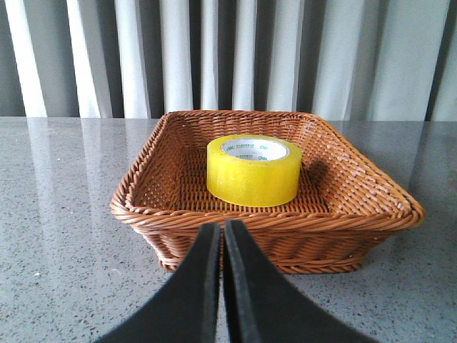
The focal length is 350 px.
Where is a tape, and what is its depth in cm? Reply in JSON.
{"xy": [253, 171], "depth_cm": 36.0}
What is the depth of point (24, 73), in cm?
71.8
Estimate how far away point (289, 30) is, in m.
0.712
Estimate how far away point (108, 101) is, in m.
0.760
